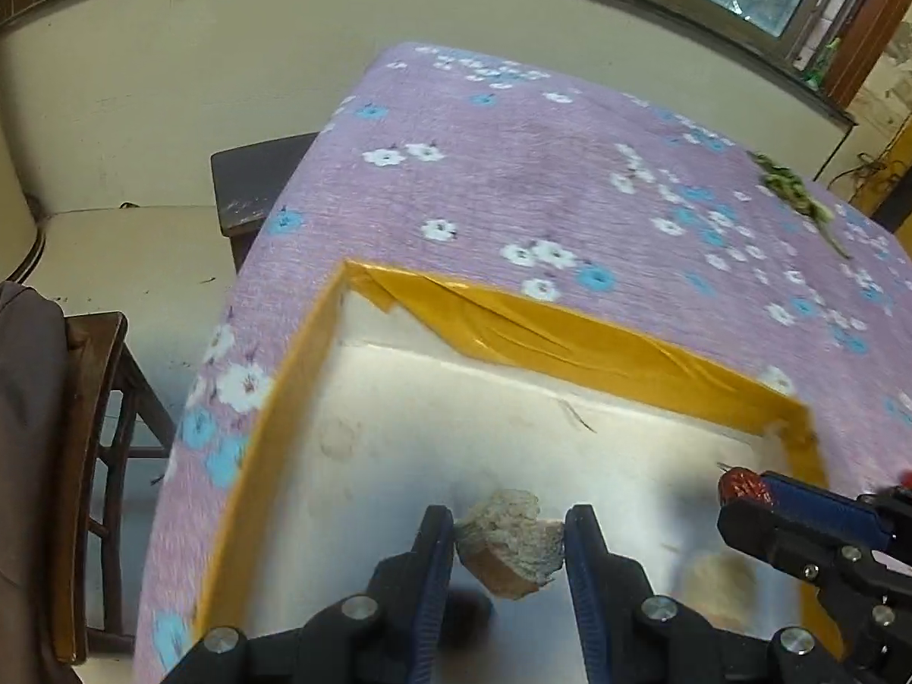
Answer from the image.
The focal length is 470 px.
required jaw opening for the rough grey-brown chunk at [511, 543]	2.7 centimeters
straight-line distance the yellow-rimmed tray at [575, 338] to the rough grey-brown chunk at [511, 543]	10.1 centimeters
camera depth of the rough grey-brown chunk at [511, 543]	10.4 centimeters
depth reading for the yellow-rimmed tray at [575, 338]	18.2 centimeters
